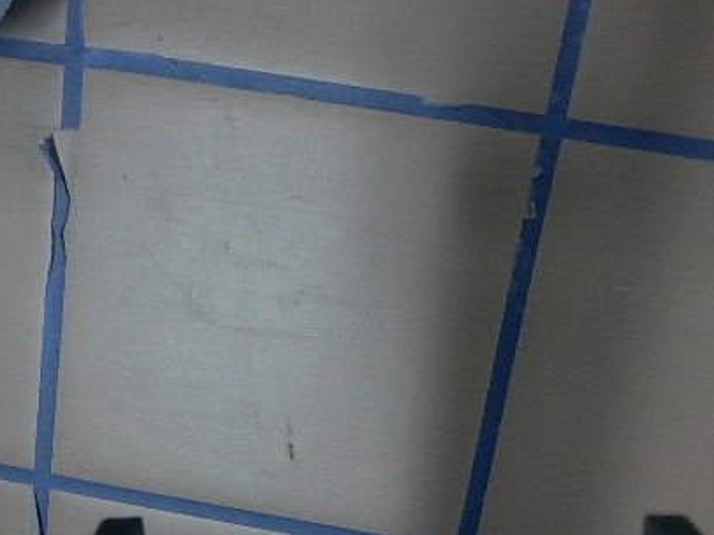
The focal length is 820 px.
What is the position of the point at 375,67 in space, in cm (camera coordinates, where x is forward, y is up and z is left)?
(39.7, 9.8, -0.9)

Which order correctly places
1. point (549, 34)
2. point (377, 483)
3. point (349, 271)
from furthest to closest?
point (377, 483)
point (349, 271)
point (549, 34)

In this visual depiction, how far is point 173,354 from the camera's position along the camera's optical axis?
439mm

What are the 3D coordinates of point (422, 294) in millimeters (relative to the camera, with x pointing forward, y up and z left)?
(423, -14, -34)

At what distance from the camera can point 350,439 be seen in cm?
44.5

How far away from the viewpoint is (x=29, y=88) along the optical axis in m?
0.41

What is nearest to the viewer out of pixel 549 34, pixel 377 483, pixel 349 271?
pixel 549 34

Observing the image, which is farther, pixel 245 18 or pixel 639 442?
pixel 639 442

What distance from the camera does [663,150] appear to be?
39.9cm

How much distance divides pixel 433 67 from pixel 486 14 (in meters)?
0.03

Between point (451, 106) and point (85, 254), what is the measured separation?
20.5cm

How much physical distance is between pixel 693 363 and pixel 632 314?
1.62 inches

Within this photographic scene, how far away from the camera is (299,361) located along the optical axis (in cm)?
43.6

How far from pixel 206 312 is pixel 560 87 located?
0.21 m

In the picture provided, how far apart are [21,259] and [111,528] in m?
0.33

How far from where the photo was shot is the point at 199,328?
43.4 centimetres

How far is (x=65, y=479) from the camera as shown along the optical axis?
46.1cm

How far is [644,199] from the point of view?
0.41m

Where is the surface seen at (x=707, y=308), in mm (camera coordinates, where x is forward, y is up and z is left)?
(417, -21, -175)

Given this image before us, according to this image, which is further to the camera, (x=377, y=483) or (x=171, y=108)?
(x=377, y=483)

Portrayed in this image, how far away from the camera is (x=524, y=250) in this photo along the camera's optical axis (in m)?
0.41

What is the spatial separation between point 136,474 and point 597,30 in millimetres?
337
